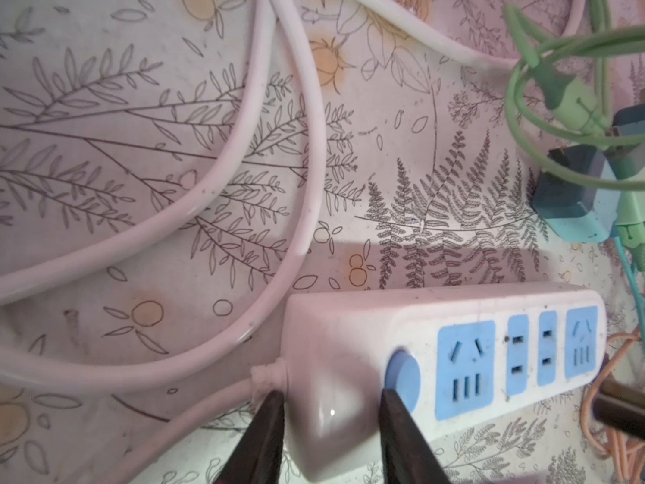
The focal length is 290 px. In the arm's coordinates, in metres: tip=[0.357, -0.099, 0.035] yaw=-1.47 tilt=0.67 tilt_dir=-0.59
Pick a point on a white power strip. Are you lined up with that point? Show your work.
White power strip: at (336, 327)
Going straight down, the gripper lands at: (336, 400)
Offset right in the picture ≈ -0.006 m
Offset up in the picture ≈ 0.026 m
Picture right, in the arm's axes = (cos(yaw), sin(yaw)) = (cos(-1.47), sin(-1.47)) = (0.101, -0.995)
Picture up, in the arm's axes = (-sin(yaw), cos(yaw)) = (0.995, 0.101)
Move = offset right * picture right + offset up * picture up = -0.006 * (0.101, -0.995) + 0.026 * (0.995, 0.101) = (0.025, 0.009) m
Goal = tip + move = (0.357, -0.099) + (0.025, 0.009) = (0.382, -0.090) m
Distance to move = sqrt(0.025^2 + 0.009^2) = 0.027 m
Lined up (within 0.02 m)? 0.027 >= 0.02, so no
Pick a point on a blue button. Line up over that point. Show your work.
Blue button: at (402, 378)
Going straight down, the gripper lands at: (336, 400)
Offset right in the picture ≈ 0.014 m
Offset up in the picture ≈ 0.010 m
Picture right, in the arm's axes = (cos(yaw), sin(yaw)) = (cos(-1.47), sin(-1.47)) = (0.101, -0.995)
Picture up, in the arm's axes = (-sin(yaw), cos(yaw)) = (0.995, 0.101)
Move = offset right * picture right + offset up * picture up = 0.014 * (0.101, -0.995) + 0.010 * (0.995, 0.101) = (0.011, -0.013) m
Goal = tip + move = (0.357, -0.099) + (0.011, -0.013) = (0.368, -0.112) m
Distance to move = sqrt(0.011^2 + (-0.013)^2) = 0.017 m
Lined up already (within 0.02 m)? 0.017 < 0.02, so yes
